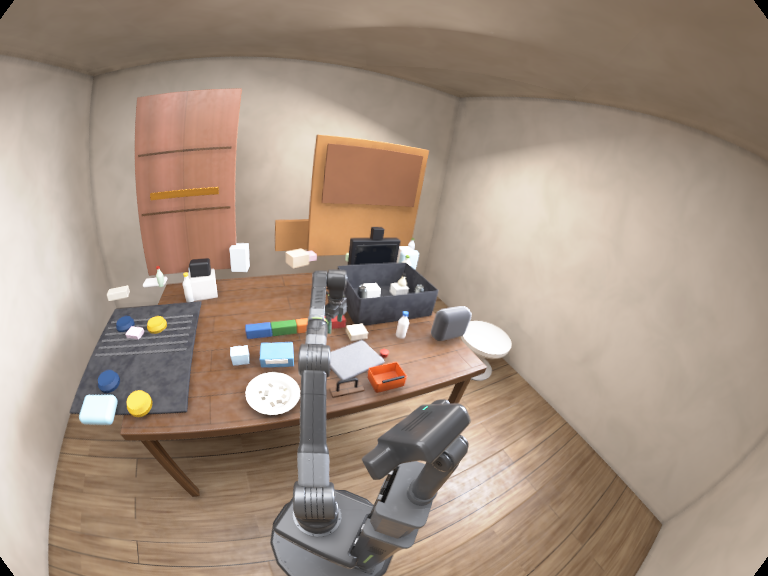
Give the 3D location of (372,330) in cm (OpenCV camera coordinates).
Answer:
(-6.2, 22.7, 150.0)

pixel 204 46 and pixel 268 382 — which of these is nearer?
pixel 268 382

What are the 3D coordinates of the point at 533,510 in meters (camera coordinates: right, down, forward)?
(0.944, 1.405, 1.214)

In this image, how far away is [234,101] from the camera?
1.31 m

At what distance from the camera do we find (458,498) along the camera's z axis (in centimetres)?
132.4

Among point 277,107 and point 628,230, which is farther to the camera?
point 277,107

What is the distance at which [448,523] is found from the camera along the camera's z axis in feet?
3.85

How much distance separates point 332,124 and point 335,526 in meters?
2.90

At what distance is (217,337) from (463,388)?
4.306 feet

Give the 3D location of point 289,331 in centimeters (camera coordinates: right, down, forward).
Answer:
(-47.0, 21.6, 134.2)

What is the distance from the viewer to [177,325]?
3.932 feet

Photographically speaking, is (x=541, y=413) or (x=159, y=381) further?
(x=541, y=413)

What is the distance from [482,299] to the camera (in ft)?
9.26

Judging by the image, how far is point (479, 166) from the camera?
263.8 centimetres

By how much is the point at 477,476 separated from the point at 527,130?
2.76m

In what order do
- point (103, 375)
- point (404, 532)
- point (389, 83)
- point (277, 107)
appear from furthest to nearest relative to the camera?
point (389, 83) → point (277, 107) → point (103, 375) → point (404, 532)

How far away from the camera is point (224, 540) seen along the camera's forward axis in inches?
33.93

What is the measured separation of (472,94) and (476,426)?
10.303ft

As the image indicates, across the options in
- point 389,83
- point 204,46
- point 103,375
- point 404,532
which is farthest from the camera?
point 389,83

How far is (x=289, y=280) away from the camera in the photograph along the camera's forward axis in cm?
183.2

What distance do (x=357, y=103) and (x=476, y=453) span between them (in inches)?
123.60

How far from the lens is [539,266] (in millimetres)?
2154

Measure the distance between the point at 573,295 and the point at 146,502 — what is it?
10.553 ft
